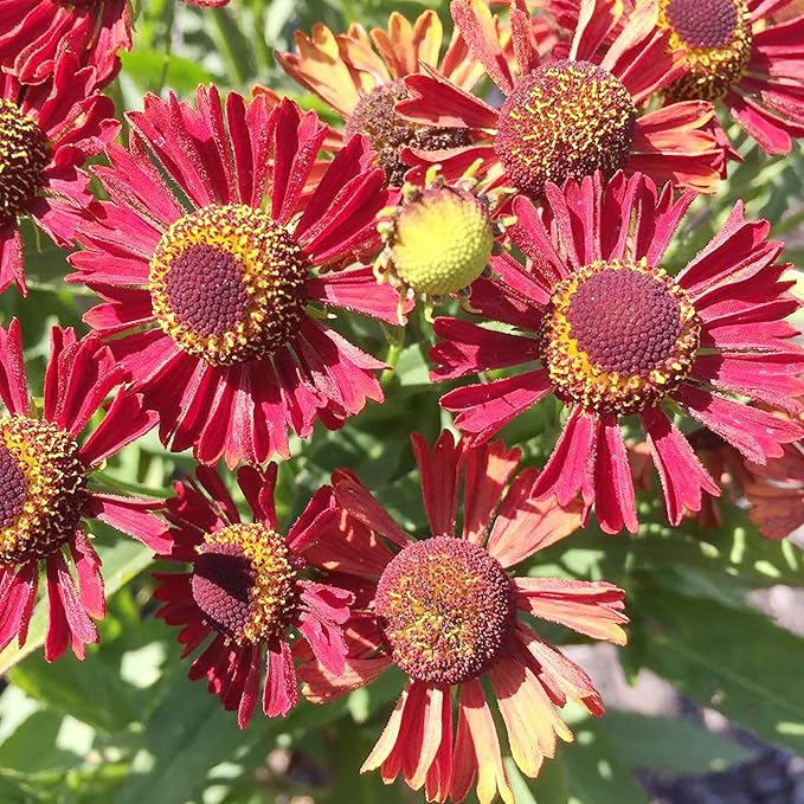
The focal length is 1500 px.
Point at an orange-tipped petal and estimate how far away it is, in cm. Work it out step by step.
Position in the image: (527, 715)
Opposite edges: (505, 656), (540, 769)
Size in the image = √((540 − 505)² + (769 − 656)²) = 118 px
True size ≈ 1.5 cm
Distance from the camera = focal length × true size / size in the image = 1500 × 1.5 / 118 = 19.1 cm
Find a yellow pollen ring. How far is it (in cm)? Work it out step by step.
Position in the image: (596, 375)
Opposite edges: (541, 351), (698, 347)
Size in the image = √((698 − 541)² + (351 − 347)²) = 157 px
True size ≈ 1.9 cm
Distance from the camera = focal length × true size / size in the image = 1500 × 1.9 / 157 = 18.2 cm
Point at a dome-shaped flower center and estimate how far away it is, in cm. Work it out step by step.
Position in the image: (619, 336)
Opposite edges: (547, 368), (692, 304)
Size in the image = √((692 − 547)² + (368 − 304)²) = 158 px
True size ≈ 1.9 cm
Distance from the camera = focal length × true size / size in the image = 1500 × 1.9 / 158 = 18.0 cm
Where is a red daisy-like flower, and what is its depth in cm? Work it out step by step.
Position in the image: (236, 272)
Opposite edges: (204, 88), (264, 461)
Size in the image = √((264 − 204)² + (461 − 88)²) = 378 px
True size ≈ 4.7 cm
Distance from the camera = focal length × true size / size in the image = 1500 × 4.7 / 378 = 18.7 cm
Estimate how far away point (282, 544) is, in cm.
19.3
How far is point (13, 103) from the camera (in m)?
0.202
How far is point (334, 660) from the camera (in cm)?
18.4
